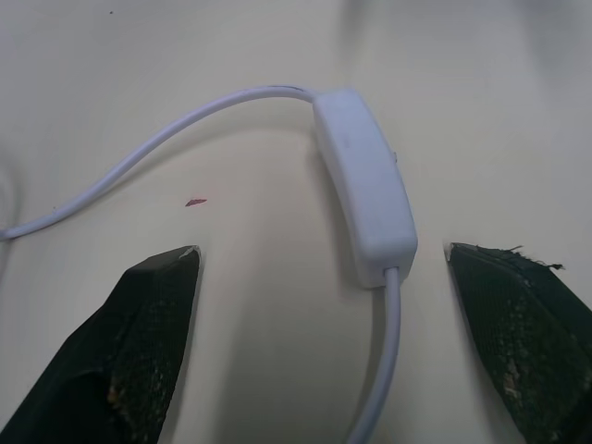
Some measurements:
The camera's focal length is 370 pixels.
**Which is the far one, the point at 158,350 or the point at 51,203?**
point at 51,203

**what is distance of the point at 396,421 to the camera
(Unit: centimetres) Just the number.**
8.5

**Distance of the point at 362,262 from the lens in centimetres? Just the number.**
8.8

